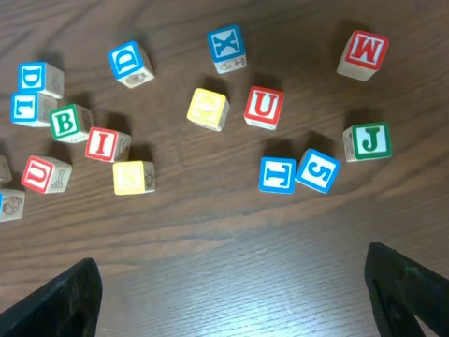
Suppose wrapping paper unrolled sideways across the frame reached the blue-edged block seen at (277, 168) first and the yellow cube seen at (209, 108) second. Which edge, right or left, did it start at?
Answer:
right
Reading the image line by line, starting at the top like a page of text, which of the yellow cube seen at (209, 108) or the blue-edged block seen at (277, 168) comes earlier?
Answer:
the yellow cube
Imagine a barrier running down the left edge of the frame. Which would be nearer to it sideways, the blue-edged block seen at (277, 168) or the yellow cube seen at (209, 108)?
Answer:
the yellow cube
